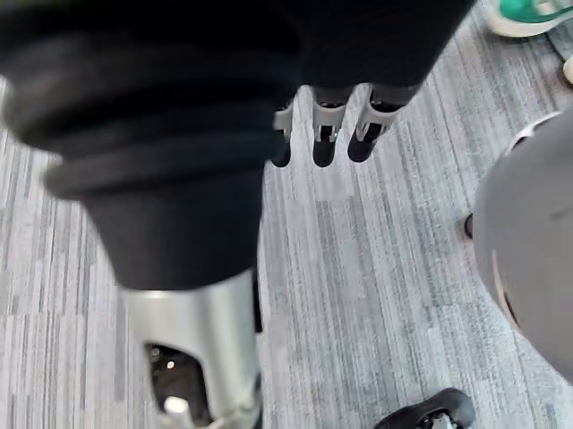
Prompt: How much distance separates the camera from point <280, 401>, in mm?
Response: 529 millimeters or so.

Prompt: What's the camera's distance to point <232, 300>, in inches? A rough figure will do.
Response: Maybe 2 inches.

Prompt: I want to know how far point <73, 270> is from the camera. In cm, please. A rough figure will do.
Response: Estimated at 64 centimeters.

